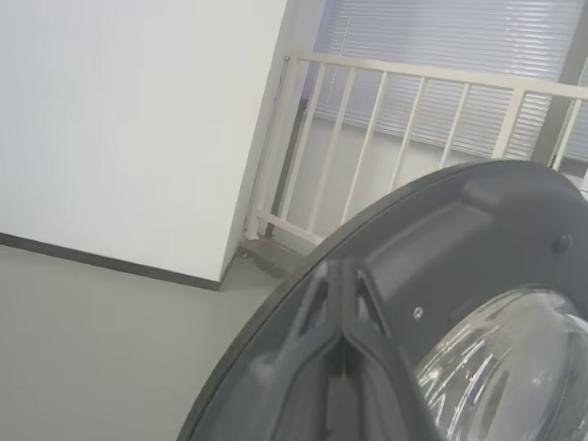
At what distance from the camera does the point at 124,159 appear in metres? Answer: The depth is 1.44 m.
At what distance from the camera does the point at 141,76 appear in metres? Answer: The depth is 1.36 m.
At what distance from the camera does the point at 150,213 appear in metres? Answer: The depth is 1.50 m.
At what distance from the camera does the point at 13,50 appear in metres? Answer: The depth is 1.33 m.
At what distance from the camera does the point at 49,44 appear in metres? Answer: The depth is 1.33 m.
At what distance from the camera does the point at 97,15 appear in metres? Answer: The depth is 1.30 m.
